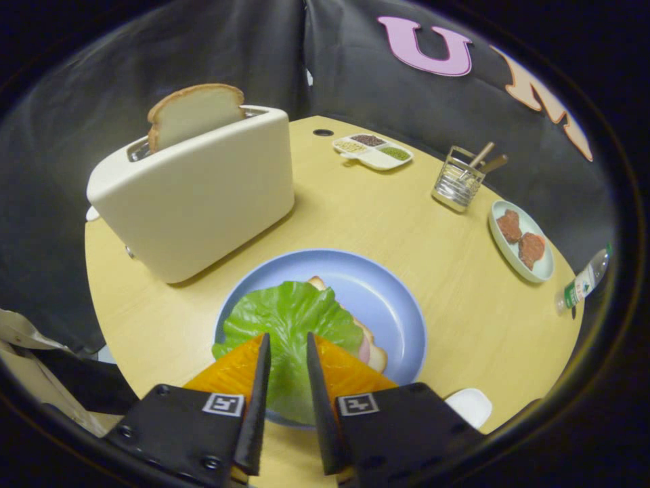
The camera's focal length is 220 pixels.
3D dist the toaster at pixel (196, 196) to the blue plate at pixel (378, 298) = 21.9 cm
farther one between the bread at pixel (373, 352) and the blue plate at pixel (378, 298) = The blue plate
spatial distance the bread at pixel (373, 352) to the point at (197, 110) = 28.5 cm
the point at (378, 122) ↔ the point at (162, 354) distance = 90.4 cm
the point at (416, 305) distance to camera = 20.9 cm
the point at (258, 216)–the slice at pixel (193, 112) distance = 16.1 cm
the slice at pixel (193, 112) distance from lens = 12.9 cm
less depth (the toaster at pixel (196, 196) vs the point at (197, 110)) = The point at (197, 110)
